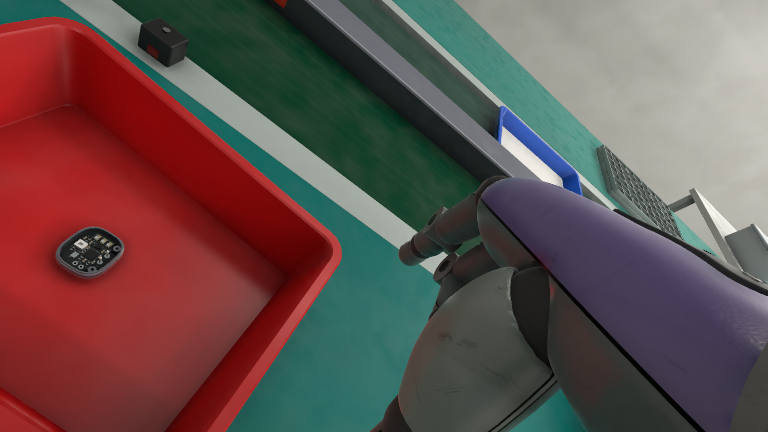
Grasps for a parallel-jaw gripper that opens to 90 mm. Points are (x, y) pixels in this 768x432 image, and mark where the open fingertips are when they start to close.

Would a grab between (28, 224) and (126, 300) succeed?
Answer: Yes

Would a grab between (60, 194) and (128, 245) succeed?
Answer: No

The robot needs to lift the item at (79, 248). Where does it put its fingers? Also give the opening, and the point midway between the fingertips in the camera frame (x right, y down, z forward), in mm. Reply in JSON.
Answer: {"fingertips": [[53, 229], [126, 280]], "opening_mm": 49, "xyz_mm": [-175, 24, 224]}

